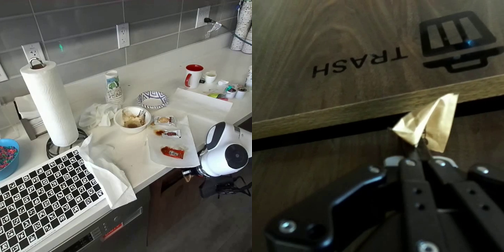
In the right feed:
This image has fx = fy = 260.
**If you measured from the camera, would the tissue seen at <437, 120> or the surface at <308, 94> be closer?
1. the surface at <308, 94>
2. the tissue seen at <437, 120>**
2. the tissue seen at <437, 120>

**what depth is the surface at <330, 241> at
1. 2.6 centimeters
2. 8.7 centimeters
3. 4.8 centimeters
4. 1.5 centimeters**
2. 8.7 centimeters

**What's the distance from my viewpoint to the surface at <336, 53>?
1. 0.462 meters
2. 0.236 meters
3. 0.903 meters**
2. 0.236 meters

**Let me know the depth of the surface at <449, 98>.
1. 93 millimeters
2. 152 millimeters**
2. 152 millimeters

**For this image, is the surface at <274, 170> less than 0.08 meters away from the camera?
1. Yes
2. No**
2. No

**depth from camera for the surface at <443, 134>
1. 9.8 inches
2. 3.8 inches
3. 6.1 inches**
3. 6.1 inches

